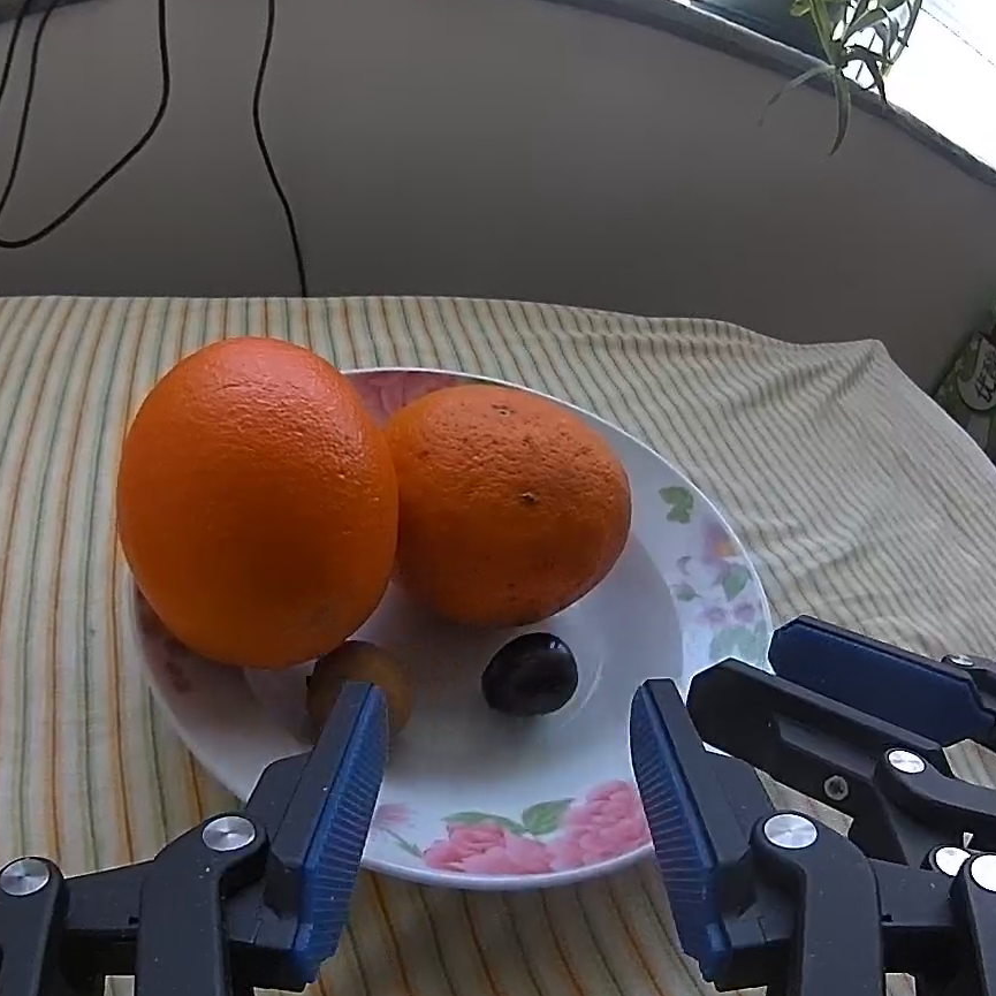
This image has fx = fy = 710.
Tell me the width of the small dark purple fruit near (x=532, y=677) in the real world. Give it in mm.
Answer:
25
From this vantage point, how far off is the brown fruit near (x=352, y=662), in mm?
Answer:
161
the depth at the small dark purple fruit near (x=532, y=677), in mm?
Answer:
178
